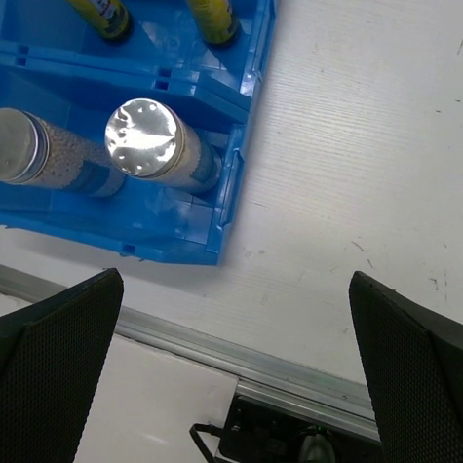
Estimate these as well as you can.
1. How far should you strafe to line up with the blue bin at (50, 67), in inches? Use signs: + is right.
-6.8
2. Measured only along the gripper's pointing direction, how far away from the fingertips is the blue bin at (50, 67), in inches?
9.6
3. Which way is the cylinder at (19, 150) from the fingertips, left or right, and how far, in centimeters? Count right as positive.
-17.3
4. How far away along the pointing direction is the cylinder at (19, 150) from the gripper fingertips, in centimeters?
15.2
